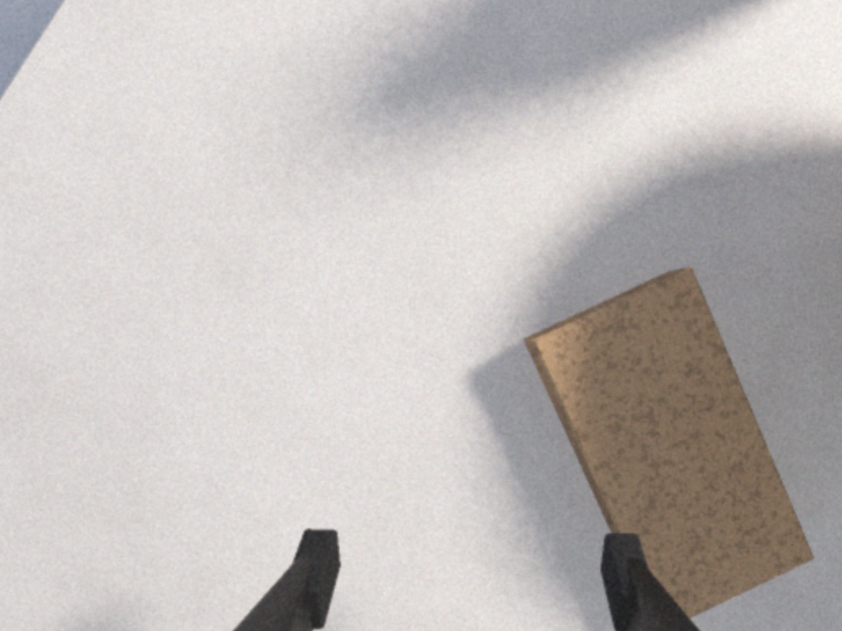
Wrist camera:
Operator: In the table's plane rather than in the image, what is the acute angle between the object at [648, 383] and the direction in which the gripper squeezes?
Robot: 64°
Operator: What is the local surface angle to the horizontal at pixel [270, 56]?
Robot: 0°
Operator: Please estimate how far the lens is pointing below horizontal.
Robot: 89°
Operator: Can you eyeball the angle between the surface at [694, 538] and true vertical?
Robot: 90°
